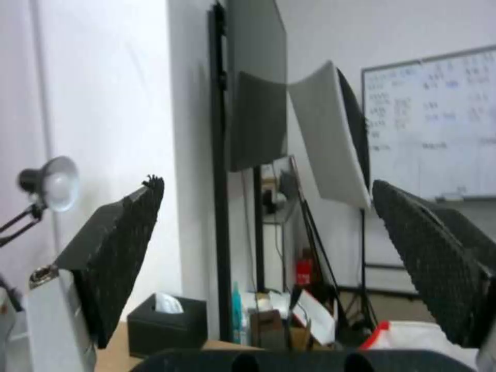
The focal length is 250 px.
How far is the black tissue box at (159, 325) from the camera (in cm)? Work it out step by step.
Real size: about 22.6 cm
Opposite edges: (128, 327), (206, 322)
Size in pixels = sqrt((206 - 128)^2 + (327 - 322)^2) = 78 px
Depth = focal length * real size / size in pixels = 250 * 22.6 / 78 = 72.4 cm
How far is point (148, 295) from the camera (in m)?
0.861
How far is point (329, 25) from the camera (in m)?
2.739
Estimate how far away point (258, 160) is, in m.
0.972
